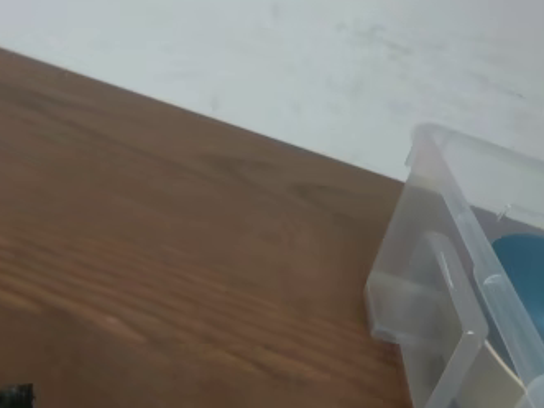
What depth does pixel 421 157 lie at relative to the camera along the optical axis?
342 mm

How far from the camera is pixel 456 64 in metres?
0.555

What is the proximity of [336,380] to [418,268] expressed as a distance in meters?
0.088

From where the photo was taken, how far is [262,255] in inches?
16.60

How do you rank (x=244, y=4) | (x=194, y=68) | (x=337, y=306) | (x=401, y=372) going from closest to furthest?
(x=401, y=372)
(x=337, y=306)
(x=244, y=4)
(x=194, y=68)

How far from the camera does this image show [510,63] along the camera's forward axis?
1.802 feet

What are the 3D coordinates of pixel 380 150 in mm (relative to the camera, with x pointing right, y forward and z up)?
(124, 610, 61)

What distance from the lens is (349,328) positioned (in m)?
0.381

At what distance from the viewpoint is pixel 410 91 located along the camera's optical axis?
0.573m

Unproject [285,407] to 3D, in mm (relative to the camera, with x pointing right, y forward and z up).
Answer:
(8, 304, -117)

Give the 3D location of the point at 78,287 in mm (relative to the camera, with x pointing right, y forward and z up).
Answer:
(-120, 331, -52)

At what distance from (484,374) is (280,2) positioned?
418mm

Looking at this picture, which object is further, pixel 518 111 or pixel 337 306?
pixel 518 111

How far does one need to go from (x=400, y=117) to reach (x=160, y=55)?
26.9 cm

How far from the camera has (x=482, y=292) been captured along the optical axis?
0.722ft

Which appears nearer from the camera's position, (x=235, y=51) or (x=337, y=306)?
(x=337, y=306)

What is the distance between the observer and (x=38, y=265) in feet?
1.106

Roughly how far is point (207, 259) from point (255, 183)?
14.0 centimetres

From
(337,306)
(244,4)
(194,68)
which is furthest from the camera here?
(194,68)

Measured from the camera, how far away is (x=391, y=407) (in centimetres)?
32.9

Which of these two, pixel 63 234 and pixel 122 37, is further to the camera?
pixel 122 37

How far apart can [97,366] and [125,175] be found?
205mm

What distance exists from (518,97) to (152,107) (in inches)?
15.50
